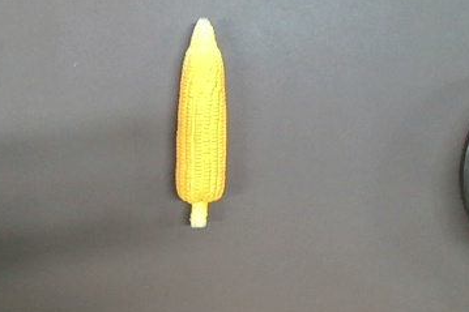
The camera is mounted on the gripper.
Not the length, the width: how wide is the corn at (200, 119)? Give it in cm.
approximately 4.6 cm

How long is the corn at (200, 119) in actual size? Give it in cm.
approximately 20.9 cm

